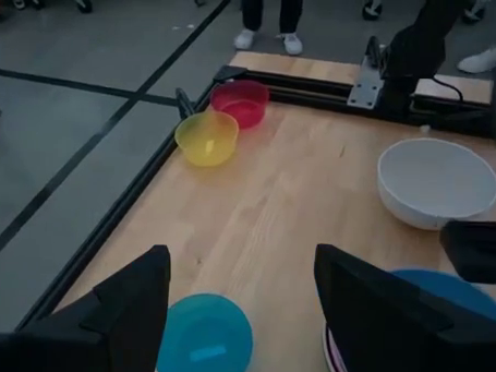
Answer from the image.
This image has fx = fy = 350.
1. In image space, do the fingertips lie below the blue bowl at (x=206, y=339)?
no
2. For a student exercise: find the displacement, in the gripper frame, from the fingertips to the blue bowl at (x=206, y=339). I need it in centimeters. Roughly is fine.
2 cm to the left / 27 cm down / 27 cm forward
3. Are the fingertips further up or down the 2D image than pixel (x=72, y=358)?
up
